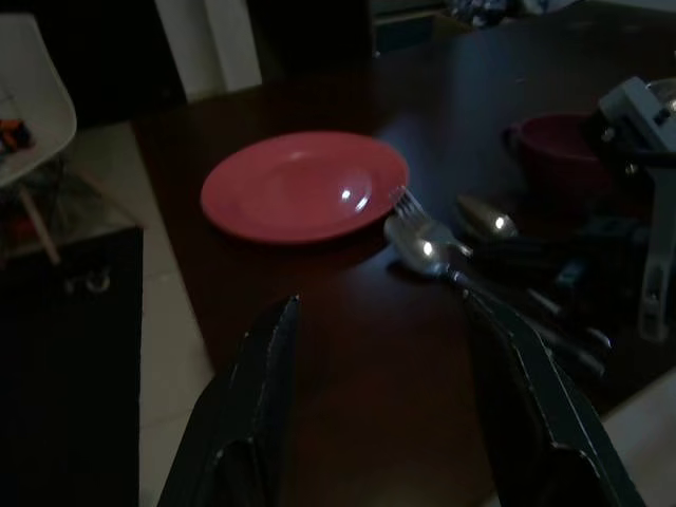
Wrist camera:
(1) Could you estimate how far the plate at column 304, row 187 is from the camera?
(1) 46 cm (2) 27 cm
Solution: 1
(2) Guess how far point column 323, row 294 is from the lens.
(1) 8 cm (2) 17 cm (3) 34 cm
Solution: 3
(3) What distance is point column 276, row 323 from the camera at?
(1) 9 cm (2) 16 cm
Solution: 1
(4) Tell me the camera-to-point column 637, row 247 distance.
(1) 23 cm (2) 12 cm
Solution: 1
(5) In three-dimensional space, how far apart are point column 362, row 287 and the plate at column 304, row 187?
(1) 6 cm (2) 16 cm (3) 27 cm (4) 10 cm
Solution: 2
